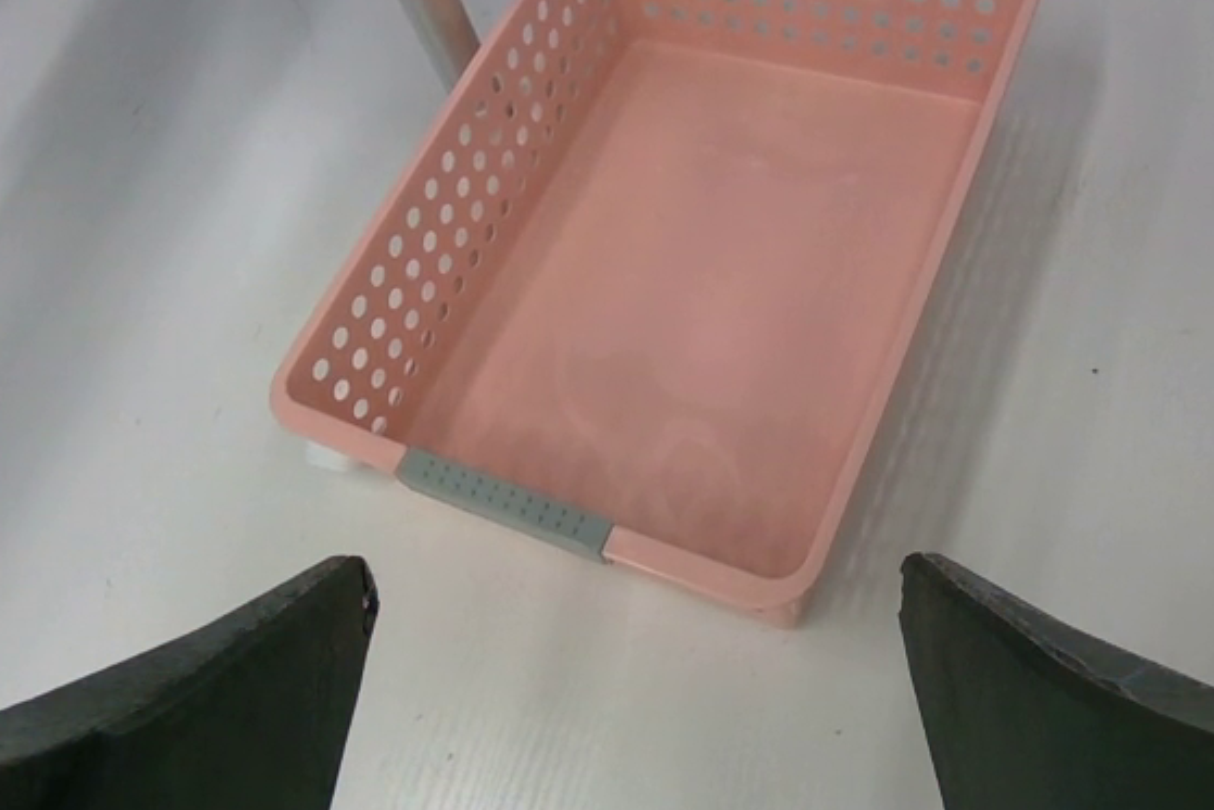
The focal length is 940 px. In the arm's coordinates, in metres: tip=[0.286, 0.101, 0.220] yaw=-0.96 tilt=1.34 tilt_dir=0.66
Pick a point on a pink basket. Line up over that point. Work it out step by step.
Pink basket: at (602, 342)
Spot straight below the gripper: (741, 763)
Offset right in the picture ~ -0.053 m
Offset up in the picture ~ 0.182 m
Picture right, in the arm's axes = (cos(yaw), sin(yaw)) = (cos(-0.96), sin(-0.96)) = (0.574, -0.819)
Picture up, in the arm's axes = (-sin(yaw), cos(yaw)) = (0.819, 0.574)
Move = offset right * picture right + offset up * picture up = -0.053 * (0.574, -0.819) + 0.182 * (0.819, 0.574) = (0.119, 0.148) m
New position = tip + move = (0.286, 0.101) + (0.119, 0.148) = (0.405, 0.249) m
Length of the move = sqrt(0.119**2 + 0.148**2) = 0.190 m
Lined up before the move (within 0.02 m)? 0.190 >= 0.02, so no
